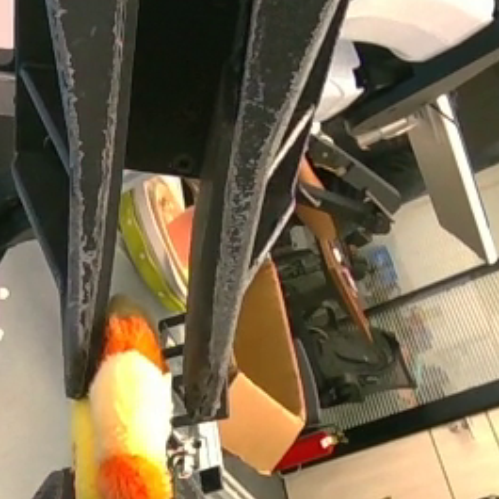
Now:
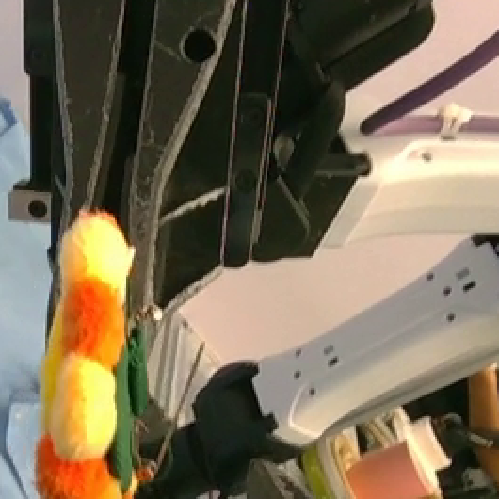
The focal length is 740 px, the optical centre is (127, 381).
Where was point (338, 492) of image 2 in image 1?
[157, 248]
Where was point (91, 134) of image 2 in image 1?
moved
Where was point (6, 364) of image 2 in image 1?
out of view
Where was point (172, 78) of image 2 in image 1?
moved
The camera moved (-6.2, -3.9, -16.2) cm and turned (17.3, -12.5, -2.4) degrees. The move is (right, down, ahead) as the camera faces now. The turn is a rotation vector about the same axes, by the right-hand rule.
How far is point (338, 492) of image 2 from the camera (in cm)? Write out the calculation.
Same point in image 1: (157, 248)
Lens distortion: small
Corrected for the turn = (157, 248) rotated by (-17.3, 12.5, 2.4) degrees = (324, 478)
Shift in x = 324 − 338 = -14 px
Pixels from centre = 324 − 127 = 197 px
Depth = (focal length × move right − pixels from centre × move ahead) ÷ shift = (740 × (-6.2) − 197 × (-16.2)) ÷ (-14) = (-4588 − (-3191.4)) ÷ (-14) = -1396.6 ÷ (-14) = 99.8 cm
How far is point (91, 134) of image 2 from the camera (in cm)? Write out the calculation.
Same point in image 1: it moved, so can't triangulate
Depth by eye ≈ 17.2 cm
